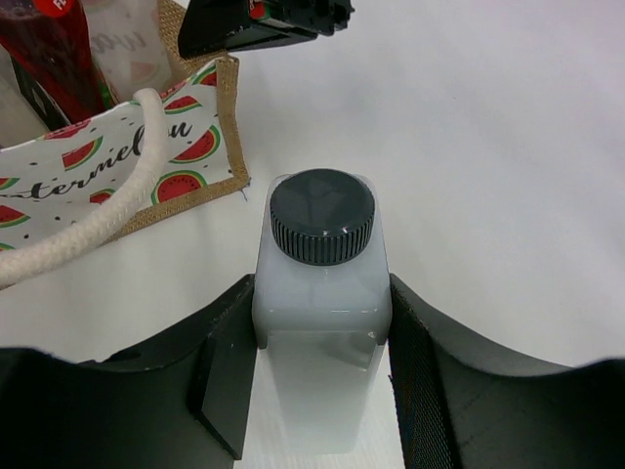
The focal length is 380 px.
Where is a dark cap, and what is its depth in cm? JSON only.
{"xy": [322, 209], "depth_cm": 11.2}
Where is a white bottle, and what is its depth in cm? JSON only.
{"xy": [322, 312], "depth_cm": 11.5}
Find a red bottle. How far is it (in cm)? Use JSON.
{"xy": [44, 33], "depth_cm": 20.8}
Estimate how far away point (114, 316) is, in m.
0.287
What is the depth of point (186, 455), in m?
0.077
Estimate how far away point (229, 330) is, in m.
0.101
